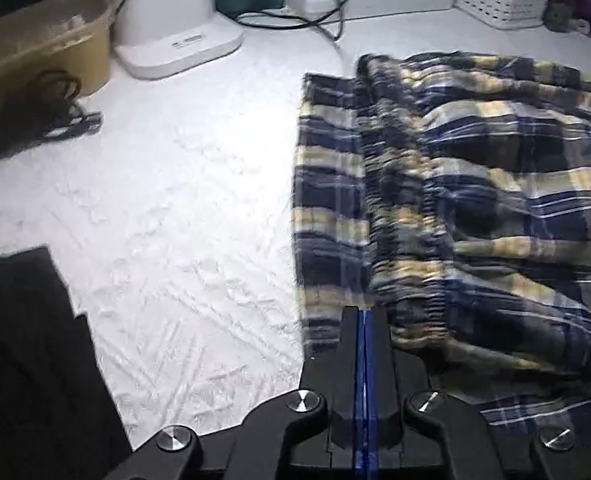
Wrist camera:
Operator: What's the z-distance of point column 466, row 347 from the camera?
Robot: About 5.1 in from the camera.
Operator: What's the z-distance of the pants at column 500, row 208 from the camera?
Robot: About 6.4 in from the camera.
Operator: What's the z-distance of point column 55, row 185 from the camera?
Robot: About 8.7 in from the camera.
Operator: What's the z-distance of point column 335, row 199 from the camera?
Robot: About 8.1 in from the camera.
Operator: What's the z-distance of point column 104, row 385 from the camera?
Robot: About 6.0 in from the camera.
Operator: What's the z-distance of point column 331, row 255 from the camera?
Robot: About 7.3 in from the camera.
